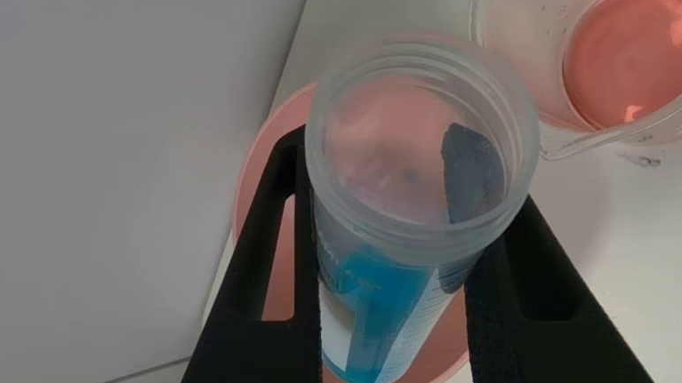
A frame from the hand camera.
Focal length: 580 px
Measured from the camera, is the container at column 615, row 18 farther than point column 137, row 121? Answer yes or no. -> No.
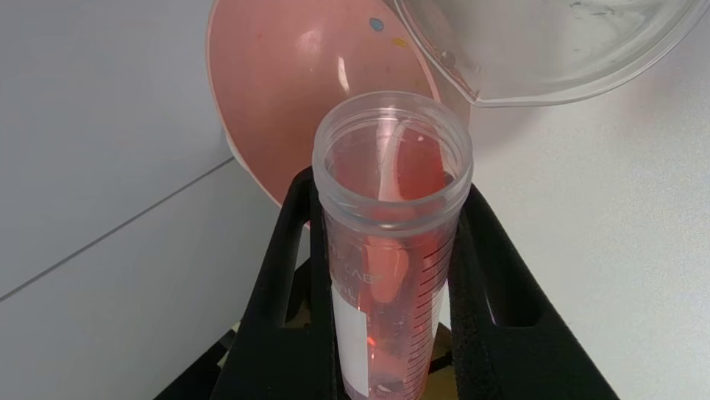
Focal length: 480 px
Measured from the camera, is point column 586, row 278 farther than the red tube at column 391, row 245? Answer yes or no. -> Yes.
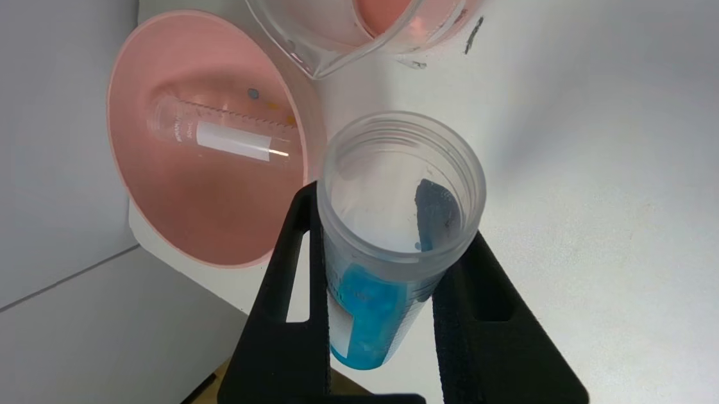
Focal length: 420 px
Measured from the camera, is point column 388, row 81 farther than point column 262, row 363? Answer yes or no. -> Yes.
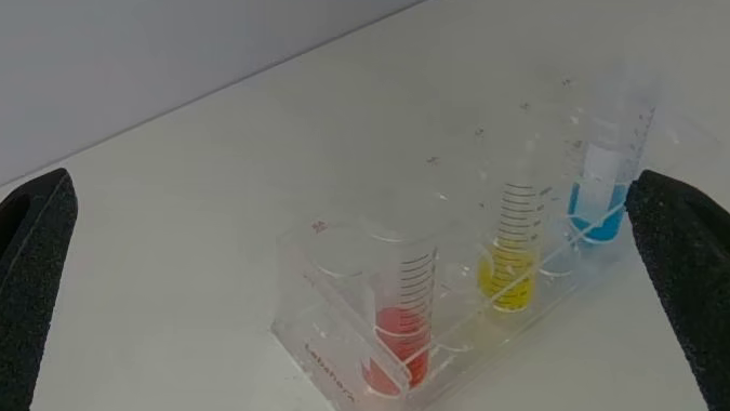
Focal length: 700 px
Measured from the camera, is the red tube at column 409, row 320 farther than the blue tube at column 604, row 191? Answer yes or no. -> No.
